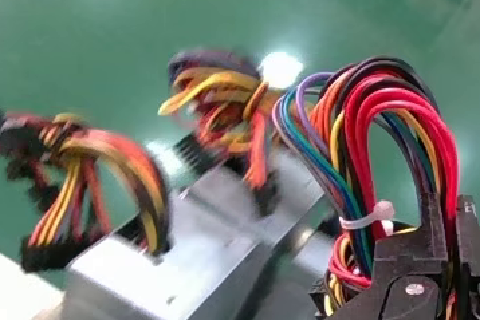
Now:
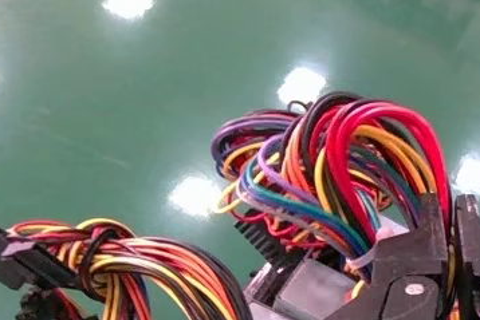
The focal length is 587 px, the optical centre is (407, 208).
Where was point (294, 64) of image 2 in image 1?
[268, 43]
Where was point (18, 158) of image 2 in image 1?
out of view
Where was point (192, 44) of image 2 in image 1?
[170, 11]
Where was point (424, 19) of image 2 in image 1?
[401, 16]
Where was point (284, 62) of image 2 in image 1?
[259, 40]
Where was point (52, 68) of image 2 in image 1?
[29, 17]
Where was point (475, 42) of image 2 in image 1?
[448, 44]
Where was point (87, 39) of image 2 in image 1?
out of view
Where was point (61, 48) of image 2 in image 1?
out of view
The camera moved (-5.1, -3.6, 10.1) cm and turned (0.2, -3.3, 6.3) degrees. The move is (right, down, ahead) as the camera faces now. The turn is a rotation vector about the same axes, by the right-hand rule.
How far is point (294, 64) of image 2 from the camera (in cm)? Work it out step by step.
In image 1: (268, 43)
Lens distortion: small
With the camera's turn undone = (268, 43) rotated by (-0.2, 3.3, -6.3) degrees = (286, 61)
Parallax in x = 286 − 294 = -8 px, too small to triangulate
Depth by eye ≈ 222.9 cm
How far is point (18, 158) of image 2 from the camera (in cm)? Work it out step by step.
In image 1: out of view, so can't triangulate
Depth by eye ≈ 149.2 cm
